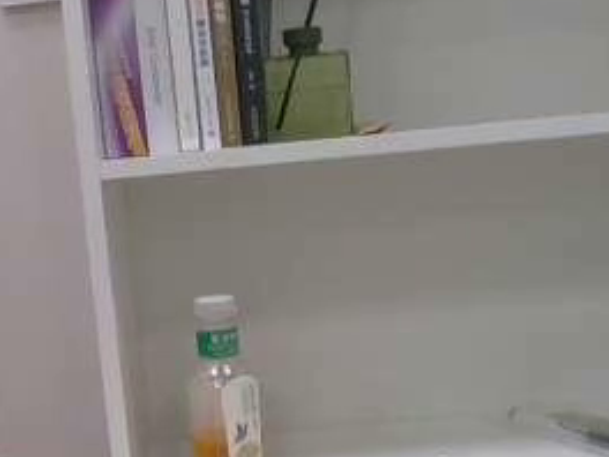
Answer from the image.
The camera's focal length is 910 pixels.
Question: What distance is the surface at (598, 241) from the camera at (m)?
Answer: 1.13 metres

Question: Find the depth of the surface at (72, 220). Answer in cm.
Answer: 107 centimetres

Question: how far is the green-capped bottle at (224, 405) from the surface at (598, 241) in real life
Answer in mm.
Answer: 524 millimetres

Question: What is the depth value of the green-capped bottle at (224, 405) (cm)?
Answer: 86 centimetres

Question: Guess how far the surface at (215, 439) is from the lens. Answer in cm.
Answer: 86 centimetres

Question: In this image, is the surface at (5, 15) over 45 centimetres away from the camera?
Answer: yes

